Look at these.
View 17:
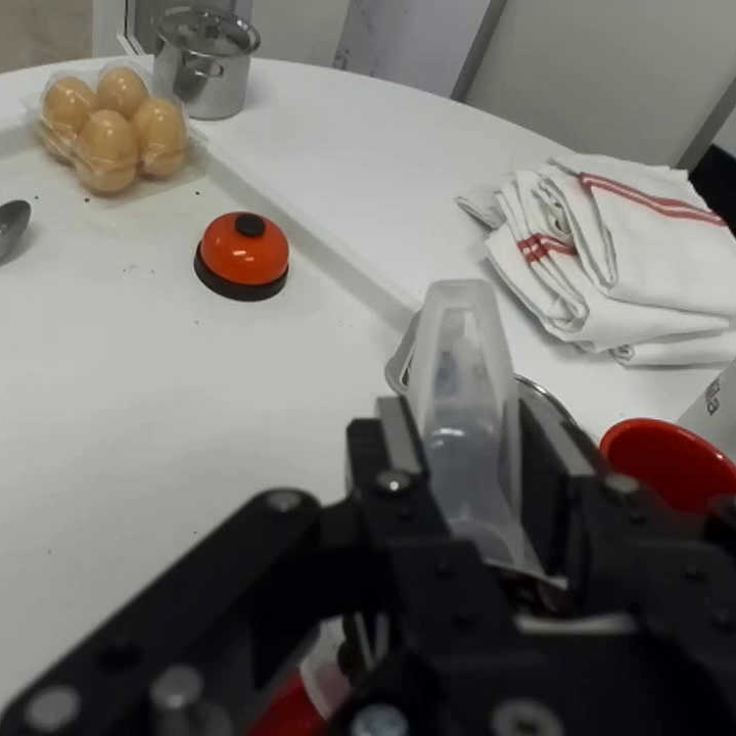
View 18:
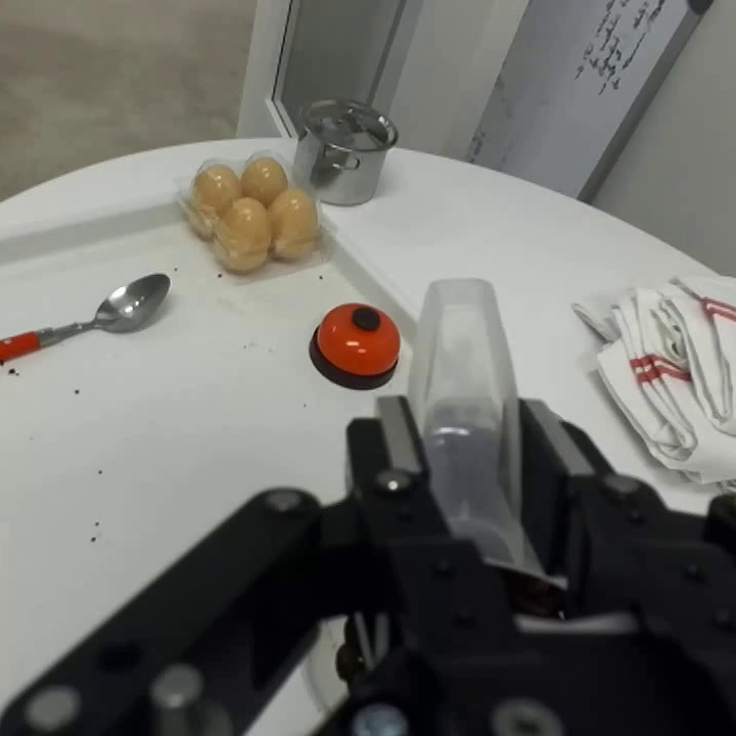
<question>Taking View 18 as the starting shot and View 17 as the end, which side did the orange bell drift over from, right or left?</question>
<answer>Right</answer>
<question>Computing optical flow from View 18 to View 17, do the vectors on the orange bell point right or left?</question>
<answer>Left</answer>
